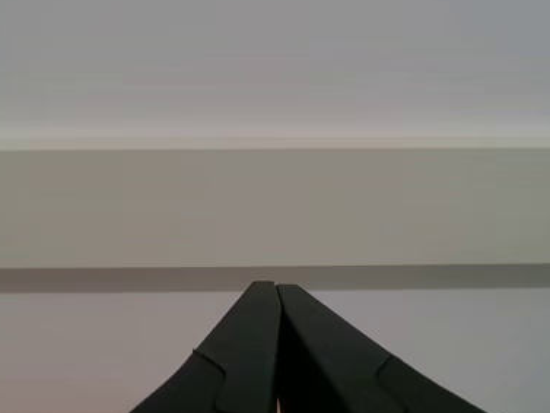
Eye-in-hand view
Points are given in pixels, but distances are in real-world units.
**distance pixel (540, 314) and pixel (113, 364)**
10.5 in

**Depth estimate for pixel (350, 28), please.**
14.3 in

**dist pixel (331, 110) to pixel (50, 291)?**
8.0 in

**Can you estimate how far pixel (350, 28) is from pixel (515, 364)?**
9.1 in

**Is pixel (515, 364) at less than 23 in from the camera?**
yes

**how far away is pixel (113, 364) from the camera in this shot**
13.4 in

